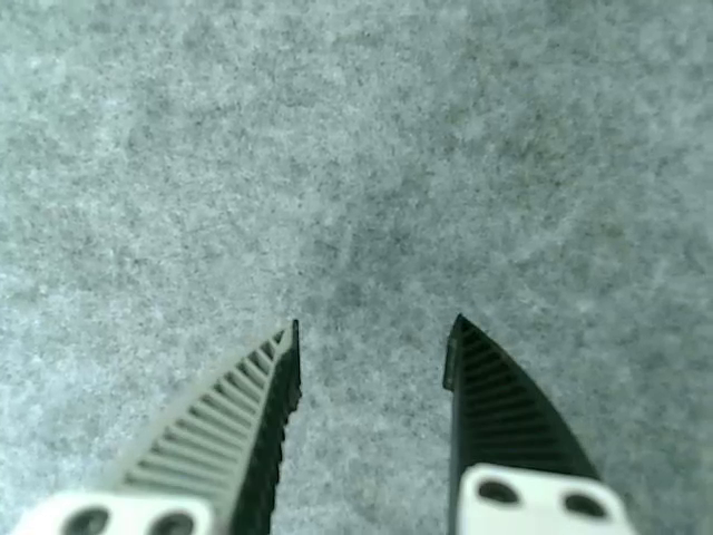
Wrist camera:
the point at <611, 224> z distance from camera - 12.4 centimetres
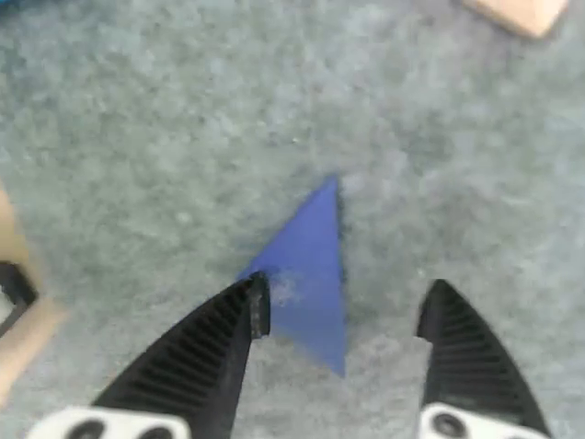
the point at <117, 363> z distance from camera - 15.4 centimetres
